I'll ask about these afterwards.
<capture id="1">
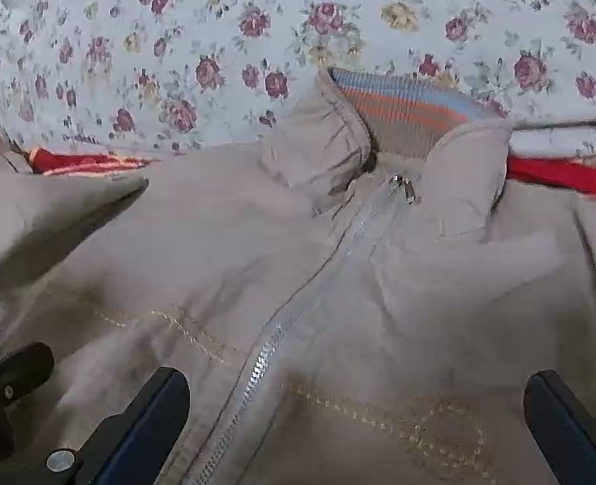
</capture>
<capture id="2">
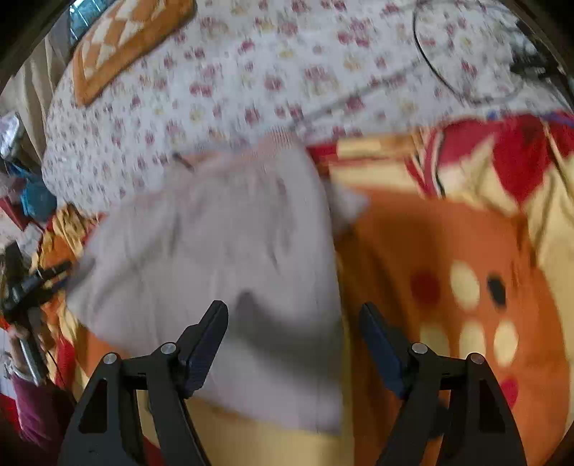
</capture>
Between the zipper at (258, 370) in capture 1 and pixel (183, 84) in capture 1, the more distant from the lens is pixel (183, 84) in capture 1.
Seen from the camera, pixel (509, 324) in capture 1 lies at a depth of 16.7 centimetres.
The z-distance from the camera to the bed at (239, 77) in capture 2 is 26.4 centimetres.
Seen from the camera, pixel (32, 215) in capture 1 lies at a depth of 24.0 centimetres.
